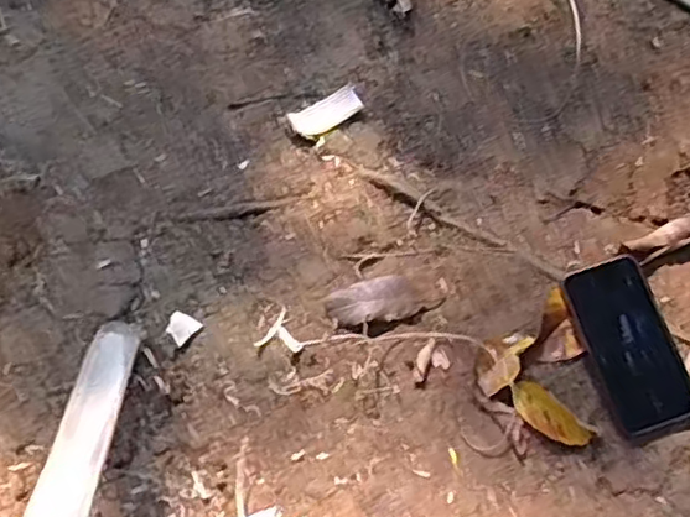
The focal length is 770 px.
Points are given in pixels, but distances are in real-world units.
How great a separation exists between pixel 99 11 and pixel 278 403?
0.447 meters

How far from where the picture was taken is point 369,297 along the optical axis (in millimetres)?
675

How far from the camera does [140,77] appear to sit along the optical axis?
0.768 meters

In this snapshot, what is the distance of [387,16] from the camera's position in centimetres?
79.6

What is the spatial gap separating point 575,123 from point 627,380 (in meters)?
0.257

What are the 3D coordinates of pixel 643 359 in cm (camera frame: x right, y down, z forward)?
(25.7, 8.7, 65.6)

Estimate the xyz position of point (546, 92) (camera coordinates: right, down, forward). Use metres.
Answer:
(0.203, -0.167, 0.769)

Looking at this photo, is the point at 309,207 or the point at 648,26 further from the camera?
the point at 648,26

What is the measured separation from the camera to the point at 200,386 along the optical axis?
2.128 ft

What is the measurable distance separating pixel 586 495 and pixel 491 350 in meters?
0.140

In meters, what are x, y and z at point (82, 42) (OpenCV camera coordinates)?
(-0.262, -0.216, 0.779)

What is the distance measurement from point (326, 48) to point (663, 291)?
15.91 inches

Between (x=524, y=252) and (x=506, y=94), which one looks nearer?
(x=524, y=252)

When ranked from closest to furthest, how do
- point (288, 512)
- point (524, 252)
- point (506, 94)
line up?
point (288, 512)
point (524, 252)
point (506, 94)

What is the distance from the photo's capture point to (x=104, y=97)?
2.474 ft

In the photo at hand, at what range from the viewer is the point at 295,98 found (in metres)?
0.760

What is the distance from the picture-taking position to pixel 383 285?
2.225 feet

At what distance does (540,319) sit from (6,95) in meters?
0.541

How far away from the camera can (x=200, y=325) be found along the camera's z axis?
2.169ft

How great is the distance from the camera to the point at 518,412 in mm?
644

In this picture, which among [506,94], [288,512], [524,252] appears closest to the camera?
[288,512]

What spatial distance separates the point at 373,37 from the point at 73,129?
0.309 m

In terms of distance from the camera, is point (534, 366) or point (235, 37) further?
point (235, 37)
